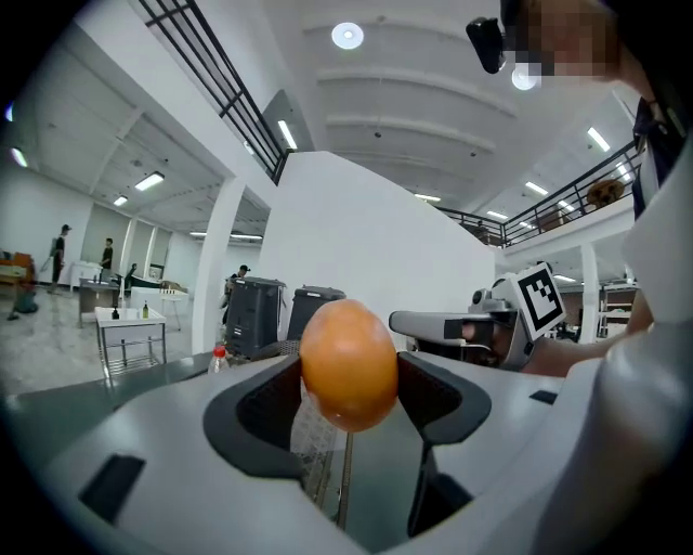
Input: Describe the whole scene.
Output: A wide-angle view from a gripper shows its dark jaws closed on a rounded orange object, with a second device carrying a black-and-white square marker to the right. Behind it is a spacious white room with large bins, tables, ceiling lights and railed upper levels. A person stands close by on the right, and a few others are visible in the distance on the left.
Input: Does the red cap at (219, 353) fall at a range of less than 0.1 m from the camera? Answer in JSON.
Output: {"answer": false}
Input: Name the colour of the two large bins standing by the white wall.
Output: The two large bins are dark grey.
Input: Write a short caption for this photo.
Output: A gripper holds up a smooth, egg-shaped orange object in a large white hall.
